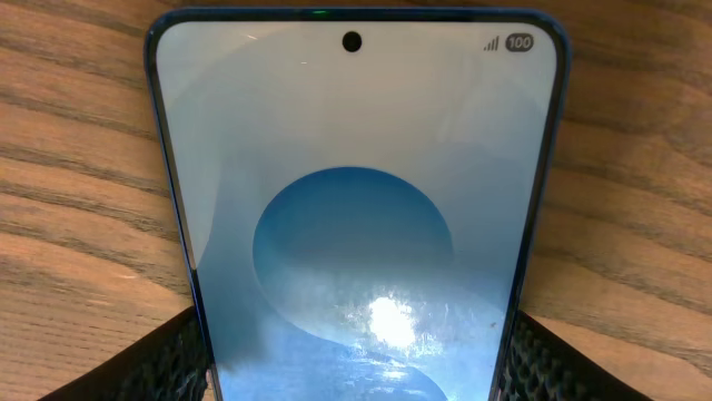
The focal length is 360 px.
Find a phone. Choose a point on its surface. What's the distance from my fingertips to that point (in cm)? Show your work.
Where the fingertips would meet: pixel (354, 329), depth: about 9.5 cm
Phone: pixel (357, 121), depth: about 6.7 cm
Ahead = object depth - fingertip depth = 6.7 - 9.5 = -2.8 cm
Right of the fingertips: about 0.1 cm
Down from the fingertips: about -4.8 cm
Straight-line distance = sqrt(ahead^2 + right^2 + down^2) = sqrt((-2.8)^2 + 0.1^2 + (-4.8)^2) = 5.6 cm
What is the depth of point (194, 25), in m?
0.061
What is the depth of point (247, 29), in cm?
6.1
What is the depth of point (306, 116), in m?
0.067
